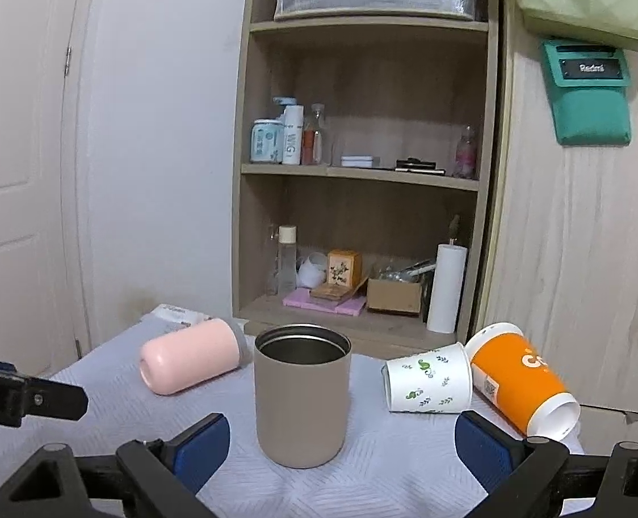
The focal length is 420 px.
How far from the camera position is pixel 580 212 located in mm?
597

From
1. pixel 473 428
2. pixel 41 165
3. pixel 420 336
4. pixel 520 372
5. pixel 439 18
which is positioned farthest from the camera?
pixel 41 165

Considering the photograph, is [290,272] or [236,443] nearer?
[236,443]

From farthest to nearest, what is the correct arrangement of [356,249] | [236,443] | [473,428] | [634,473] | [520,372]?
[356,249], [520,372], [236,443], [473,428], [634,473]

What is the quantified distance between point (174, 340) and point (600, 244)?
65.1cm

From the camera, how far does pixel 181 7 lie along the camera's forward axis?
1.172m

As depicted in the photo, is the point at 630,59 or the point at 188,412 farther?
the point at 630,59

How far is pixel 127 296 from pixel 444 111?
122.1 cm

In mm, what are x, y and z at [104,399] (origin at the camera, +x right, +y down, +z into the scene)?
(-231, 141, 391)

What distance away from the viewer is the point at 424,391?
38.5 centimetres

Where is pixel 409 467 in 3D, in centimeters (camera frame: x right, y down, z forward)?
(7.7, 17.6, 32.5)

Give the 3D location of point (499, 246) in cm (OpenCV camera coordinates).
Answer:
(29.4, -2.7, 65.4)

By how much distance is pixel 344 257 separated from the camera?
1006 millimetres

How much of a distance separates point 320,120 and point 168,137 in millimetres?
559

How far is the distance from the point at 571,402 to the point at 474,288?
0.424m

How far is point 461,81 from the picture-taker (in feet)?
3.019

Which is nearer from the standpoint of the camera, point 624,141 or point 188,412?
point 188,412

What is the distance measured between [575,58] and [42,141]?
150.5 cm

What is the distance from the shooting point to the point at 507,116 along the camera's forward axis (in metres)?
0.620

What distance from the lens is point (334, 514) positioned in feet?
0.881

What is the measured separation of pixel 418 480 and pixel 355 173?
1.888ft

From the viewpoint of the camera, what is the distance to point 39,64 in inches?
43.64

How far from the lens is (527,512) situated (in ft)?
0.183
